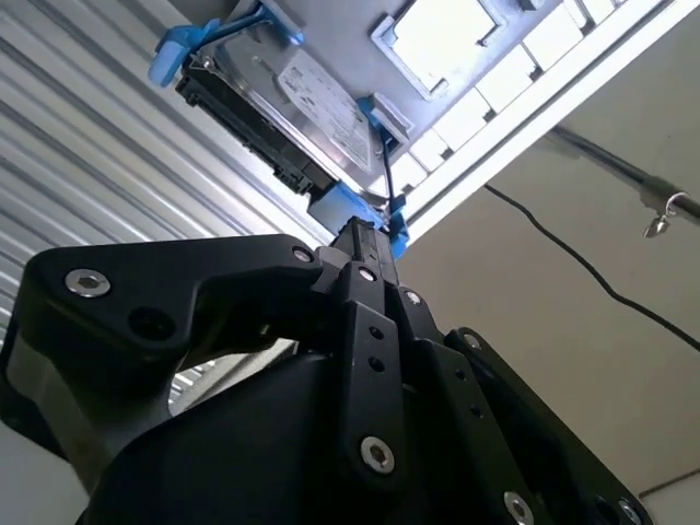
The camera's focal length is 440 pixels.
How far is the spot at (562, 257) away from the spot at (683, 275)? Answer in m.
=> Roughly 0.41 meters
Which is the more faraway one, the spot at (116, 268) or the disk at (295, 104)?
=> The disk at (295, 104)
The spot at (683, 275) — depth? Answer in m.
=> Roughly 1.37 meters
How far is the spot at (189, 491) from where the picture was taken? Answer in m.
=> Roughly 0.06 meters
